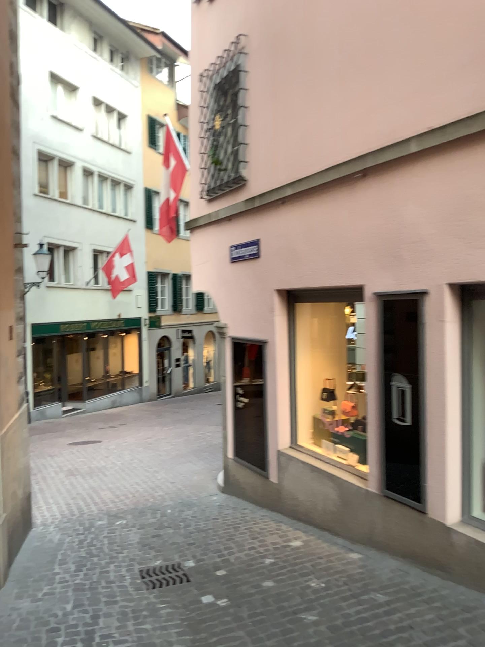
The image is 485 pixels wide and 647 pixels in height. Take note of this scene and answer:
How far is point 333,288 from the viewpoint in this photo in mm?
4930

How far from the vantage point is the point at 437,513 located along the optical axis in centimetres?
398

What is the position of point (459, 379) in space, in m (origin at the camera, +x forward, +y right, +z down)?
(3.86, 1.55, 0.41)

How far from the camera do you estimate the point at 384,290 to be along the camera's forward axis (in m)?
4.36

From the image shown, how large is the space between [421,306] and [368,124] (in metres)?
1.60

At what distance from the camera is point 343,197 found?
4.75 meters

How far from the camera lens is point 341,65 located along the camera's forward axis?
473 cm

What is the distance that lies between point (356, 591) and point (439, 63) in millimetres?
3767

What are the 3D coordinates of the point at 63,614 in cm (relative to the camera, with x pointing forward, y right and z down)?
(372, -125, 202)

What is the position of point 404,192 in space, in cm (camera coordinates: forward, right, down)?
(412, 123, -99)

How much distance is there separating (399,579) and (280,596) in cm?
88

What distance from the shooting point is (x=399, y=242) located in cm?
418

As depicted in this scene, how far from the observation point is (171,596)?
156 inches

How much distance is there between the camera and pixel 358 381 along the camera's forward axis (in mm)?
4707

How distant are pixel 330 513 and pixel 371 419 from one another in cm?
111

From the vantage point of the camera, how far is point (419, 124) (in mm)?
3963
